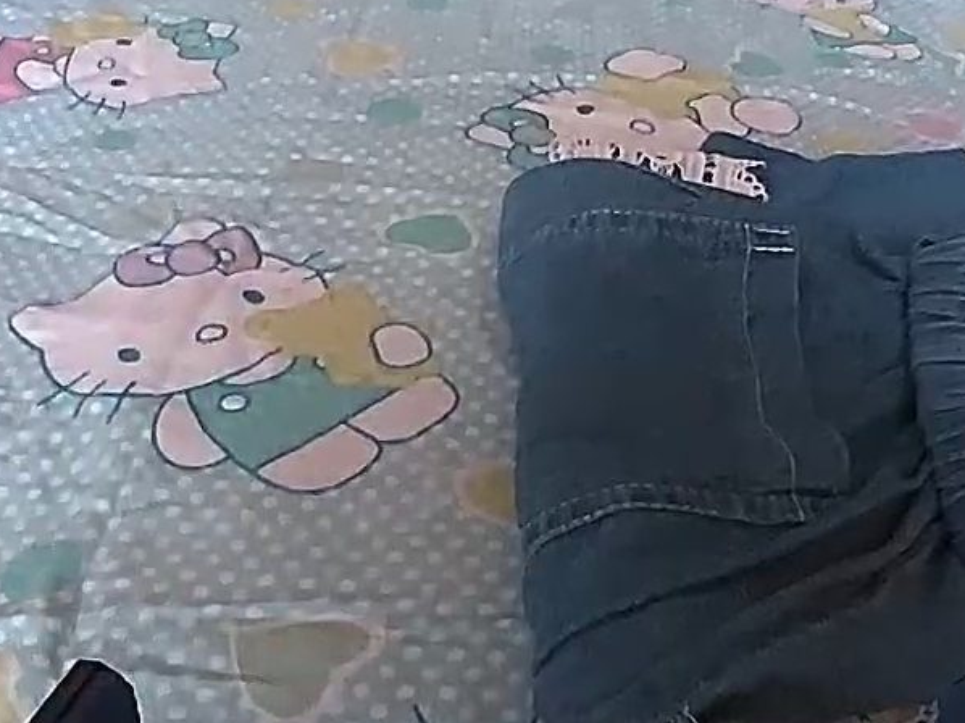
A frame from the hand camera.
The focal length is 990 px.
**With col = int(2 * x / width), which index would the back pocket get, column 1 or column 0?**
column 1

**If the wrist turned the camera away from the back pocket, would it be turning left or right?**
left

